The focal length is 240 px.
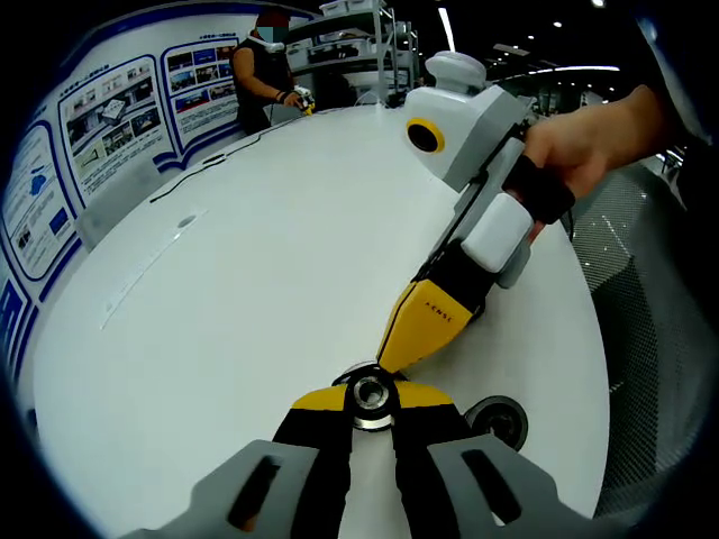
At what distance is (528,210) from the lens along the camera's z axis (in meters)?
0.10

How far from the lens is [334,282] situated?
0.21 metres

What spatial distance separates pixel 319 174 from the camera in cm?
39.0

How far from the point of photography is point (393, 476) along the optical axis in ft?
0.32

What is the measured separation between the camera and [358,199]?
308mm

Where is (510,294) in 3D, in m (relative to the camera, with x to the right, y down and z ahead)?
(0.126, 0.017, 0.180)

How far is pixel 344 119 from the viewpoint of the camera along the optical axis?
0.88 metres

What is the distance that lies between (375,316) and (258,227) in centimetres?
20.3

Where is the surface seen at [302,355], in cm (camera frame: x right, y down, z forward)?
(-4.5, 5.7, 15.9)

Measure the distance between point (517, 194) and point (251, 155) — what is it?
0.74 metres

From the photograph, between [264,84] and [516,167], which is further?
[264,84]

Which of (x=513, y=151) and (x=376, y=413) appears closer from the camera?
(x=513, y=151)

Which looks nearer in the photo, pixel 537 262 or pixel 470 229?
pixel 470 229

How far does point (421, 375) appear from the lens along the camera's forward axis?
0.14 metres

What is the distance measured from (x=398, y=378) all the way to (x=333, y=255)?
0.14m

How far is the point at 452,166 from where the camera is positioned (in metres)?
0.14

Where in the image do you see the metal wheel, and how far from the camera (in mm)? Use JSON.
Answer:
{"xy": [369, 395], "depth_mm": 124}

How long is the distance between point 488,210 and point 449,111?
64 mm
